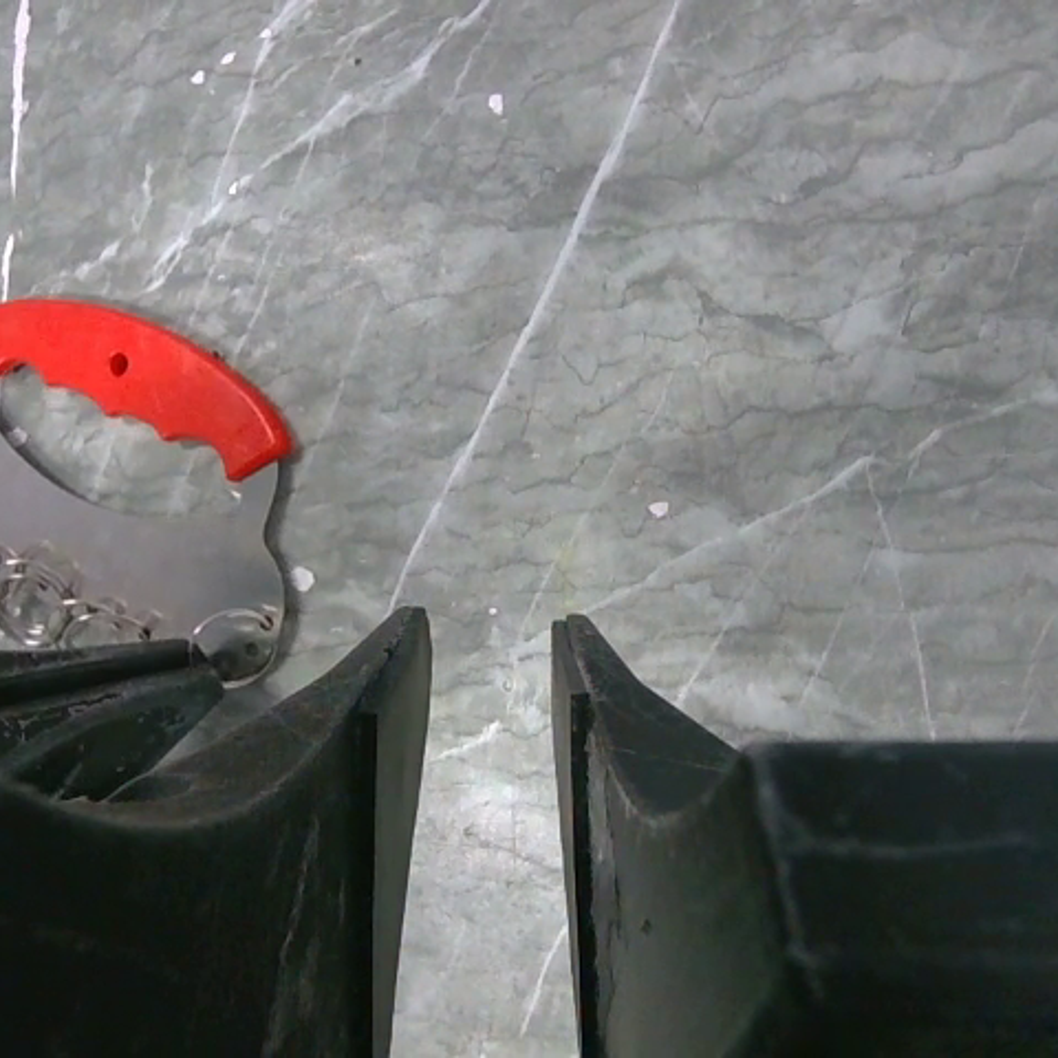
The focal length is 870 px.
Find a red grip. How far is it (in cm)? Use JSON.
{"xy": [106, 353], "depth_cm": 24.8}
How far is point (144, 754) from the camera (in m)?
0.210
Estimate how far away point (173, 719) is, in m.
0.213
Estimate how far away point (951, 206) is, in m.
0.179
